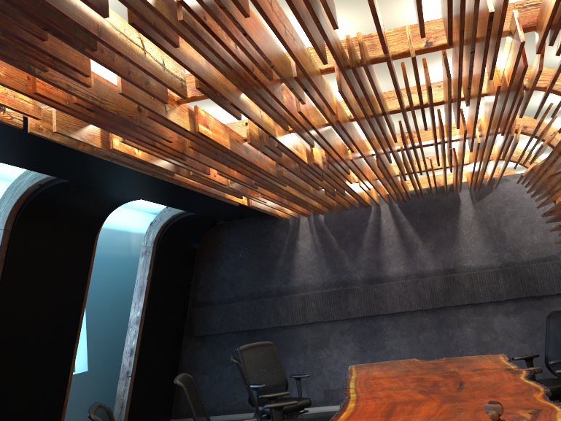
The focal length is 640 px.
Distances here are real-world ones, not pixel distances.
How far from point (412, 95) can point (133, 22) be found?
10.4 feet

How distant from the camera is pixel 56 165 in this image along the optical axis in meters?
5.58

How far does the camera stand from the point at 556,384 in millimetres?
6555

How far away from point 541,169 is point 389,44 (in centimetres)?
379

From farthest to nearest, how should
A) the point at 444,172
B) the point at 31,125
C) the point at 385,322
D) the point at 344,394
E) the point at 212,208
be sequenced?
the point at 385,322
the point at 212,208
the point at 444,172
the point at 344,394
the point at 31,125

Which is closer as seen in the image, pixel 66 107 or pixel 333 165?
pixel 66 107

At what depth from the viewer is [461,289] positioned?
9.86 metres

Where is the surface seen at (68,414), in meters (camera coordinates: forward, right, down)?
(9.00, -2.84, 2.70)

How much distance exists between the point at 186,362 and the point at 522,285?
17.6ft

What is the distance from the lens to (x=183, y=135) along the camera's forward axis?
4710 mm

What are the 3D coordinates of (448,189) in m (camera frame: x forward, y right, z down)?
(10.06, 2.61, -0.34)

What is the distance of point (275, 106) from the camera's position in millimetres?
4318

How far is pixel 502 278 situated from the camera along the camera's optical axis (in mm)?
9727

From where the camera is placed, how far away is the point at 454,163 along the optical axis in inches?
304

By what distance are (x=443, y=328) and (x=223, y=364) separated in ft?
11.4

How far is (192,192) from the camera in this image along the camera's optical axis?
7655 mm

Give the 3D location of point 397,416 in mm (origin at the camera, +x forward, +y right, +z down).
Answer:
(4596, 792, 1377)

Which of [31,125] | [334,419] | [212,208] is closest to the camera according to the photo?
[31,125]

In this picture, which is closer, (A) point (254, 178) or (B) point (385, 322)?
(A) point (254, 178)

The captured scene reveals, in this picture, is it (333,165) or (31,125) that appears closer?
(31,125)

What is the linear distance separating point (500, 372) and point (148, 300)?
5168 mm

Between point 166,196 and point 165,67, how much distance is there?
4.26m

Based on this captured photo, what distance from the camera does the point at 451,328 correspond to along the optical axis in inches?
388
